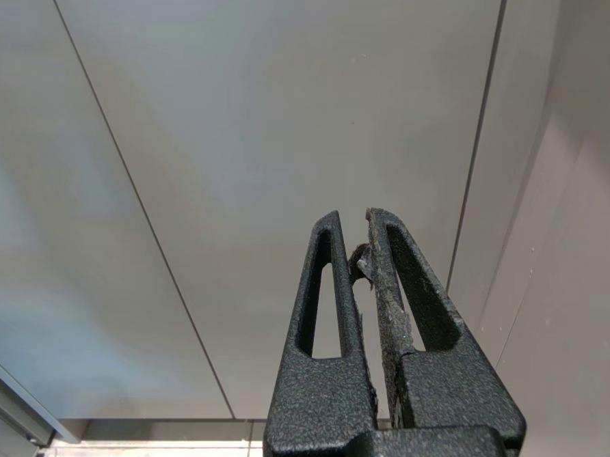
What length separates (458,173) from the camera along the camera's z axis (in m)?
0.48

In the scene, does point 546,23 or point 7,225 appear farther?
point 7,225

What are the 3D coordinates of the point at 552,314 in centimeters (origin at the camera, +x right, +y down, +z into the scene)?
(28.2, 9.8, 48.3)

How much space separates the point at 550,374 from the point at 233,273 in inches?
16.00

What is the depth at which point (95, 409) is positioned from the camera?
823mm

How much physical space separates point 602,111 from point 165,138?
404mm

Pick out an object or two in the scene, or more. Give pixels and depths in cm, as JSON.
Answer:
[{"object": "pale cupboard doors", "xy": [273, 124], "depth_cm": 43.4}]

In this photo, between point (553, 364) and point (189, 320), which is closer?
point (553, 364)

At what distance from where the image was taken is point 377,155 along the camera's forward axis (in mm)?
458

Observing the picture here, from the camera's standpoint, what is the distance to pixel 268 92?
1.355 feet

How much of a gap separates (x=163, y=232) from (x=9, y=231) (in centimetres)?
17.7

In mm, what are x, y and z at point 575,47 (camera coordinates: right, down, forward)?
(248, -166, 390)

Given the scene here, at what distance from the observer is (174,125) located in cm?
43.5

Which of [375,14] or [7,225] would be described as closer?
[375,14]

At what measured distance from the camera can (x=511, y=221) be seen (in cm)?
53.3

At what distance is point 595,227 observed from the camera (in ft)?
1.29

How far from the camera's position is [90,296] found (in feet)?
1.99

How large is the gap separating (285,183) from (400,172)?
125 millimetres
